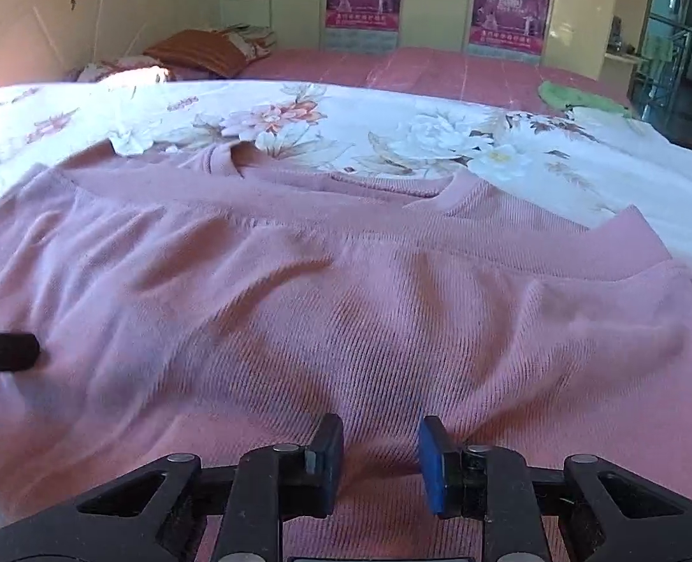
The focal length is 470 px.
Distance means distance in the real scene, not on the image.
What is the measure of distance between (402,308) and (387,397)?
0.043m

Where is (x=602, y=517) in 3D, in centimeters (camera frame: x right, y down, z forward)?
(3.9, 3.6, 5.9)

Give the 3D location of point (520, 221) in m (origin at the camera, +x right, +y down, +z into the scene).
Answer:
(0.109, -0.039, 0.284)

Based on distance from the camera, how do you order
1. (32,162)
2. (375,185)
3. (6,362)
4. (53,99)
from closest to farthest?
(6,362), (375,185), (32,162), (53,99)

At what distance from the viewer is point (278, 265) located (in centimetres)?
21.7

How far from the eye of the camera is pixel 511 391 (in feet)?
0.561

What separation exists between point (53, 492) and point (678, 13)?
493.9 cm

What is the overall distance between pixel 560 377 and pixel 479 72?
5.407 feet

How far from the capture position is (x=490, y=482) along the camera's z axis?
0.077 metres

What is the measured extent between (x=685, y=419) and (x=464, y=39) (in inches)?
97.83

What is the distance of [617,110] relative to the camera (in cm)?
128.4

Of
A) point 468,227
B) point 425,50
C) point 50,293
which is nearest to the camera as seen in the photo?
point 50,293

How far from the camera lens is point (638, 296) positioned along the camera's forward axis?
8.71 inches

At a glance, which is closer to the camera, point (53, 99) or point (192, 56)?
point (53, 99)

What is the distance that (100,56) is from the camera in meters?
1.465

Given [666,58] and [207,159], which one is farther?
[666,58]

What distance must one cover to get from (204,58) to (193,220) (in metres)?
1.630

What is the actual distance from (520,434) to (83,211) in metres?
0.298

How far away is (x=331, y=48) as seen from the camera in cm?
237.9

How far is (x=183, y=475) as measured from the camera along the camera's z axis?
80mm

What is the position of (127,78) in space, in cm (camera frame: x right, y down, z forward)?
(-68.0, -63.2, 126.7)

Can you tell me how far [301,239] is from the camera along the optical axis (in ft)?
0.778
